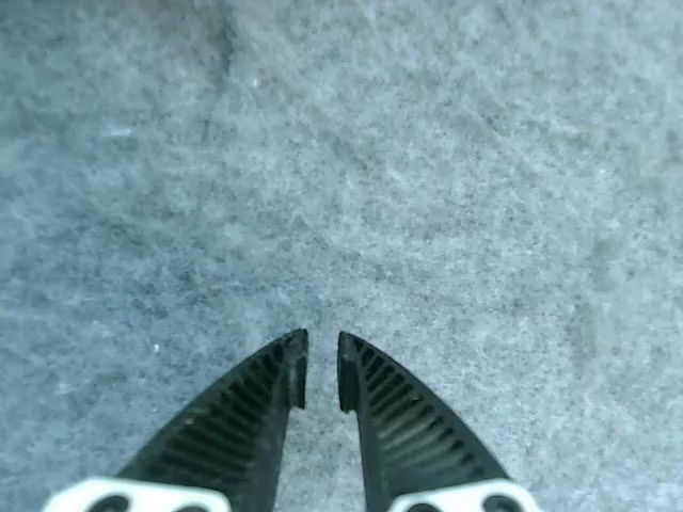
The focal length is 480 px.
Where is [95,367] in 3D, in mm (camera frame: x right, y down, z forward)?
(-63, 27, 118)

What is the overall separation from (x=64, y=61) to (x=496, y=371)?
141 mm

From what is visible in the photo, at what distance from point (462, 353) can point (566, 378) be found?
1.32 inches

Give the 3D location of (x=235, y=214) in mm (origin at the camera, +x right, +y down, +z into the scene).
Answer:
(-31, -11, 126)

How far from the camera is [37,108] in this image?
11.9cm

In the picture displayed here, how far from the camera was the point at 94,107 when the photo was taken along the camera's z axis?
4.78 inches

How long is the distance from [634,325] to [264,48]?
13.6 cm

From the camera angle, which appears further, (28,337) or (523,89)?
(523,89)

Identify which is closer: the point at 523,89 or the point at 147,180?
the point at 147,180

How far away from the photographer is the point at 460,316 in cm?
13.7

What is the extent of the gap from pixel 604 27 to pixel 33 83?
0.539ft

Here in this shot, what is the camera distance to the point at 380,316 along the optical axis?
0.133 m

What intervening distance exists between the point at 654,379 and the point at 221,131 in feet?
0.484

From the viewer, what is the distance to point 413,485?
0.242 ft

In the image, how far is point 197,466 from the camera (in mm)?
79

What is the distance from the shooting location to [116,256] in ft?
0.393

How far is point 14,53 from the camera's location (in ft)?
0.389

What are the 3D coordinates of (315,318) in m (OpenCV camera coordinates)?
(-0.011, 0.017, 0.129)

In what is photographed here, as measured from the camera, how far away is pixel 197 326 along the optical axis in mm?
123

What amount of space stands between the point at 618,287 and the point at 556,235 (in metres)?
0.026

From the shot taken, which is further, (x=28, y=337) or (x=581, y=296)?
(x=581, y=296)
